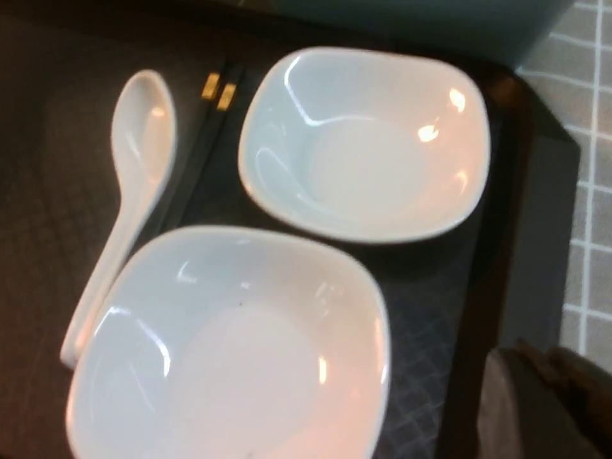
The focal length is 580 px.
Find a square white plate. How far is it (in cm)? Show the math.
Pixel: (231, 357)
Endpoints: (89, 342), (389, 342)
Span in pixels = 389 - 89 = 300 px
Physical span ≈ 13.0 cm
Depth = focal length · physical span / span in pixels = 580 · 13.0 / 300 = 25.1 cm
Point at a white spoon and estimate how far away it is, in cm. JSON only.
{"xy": [135, 166], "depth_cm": 33.4}
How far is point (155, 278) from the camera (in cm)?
27.6
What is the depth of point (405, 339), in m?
0.285
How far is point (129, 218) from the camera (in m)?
0.316
